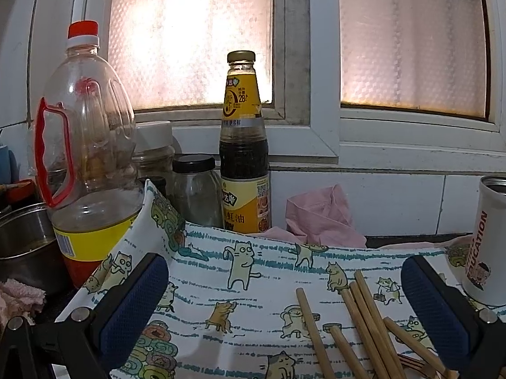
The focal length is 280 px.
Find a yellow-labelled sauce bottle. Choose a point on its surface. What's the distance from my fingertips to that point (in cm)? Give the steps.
Where the fingertips would meet: pixel (281, 247), depth ≈ 13.1 cm
Yellow-labelled sauce bottle: pixel (243, 136), depth ≈ 29.0 cm
Forward = object depth - fingertip depth = 29.0 - 13.1 = 15.9 cm
Right of the fingertips ≈ -4.2 cm
Down from the fingertips ≈ -7.7 cm
Distance = √(forward² + right² + down²) = √(15.9² + (-4.2)² + (-7.7)²) = 18.2 cm
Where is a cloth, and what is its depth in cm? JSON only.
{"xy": [220, 374], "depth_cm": 15.2}
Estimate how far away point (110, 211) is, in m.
0.193
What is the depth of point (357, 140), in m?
0.397
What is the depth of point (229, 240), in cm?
26.1
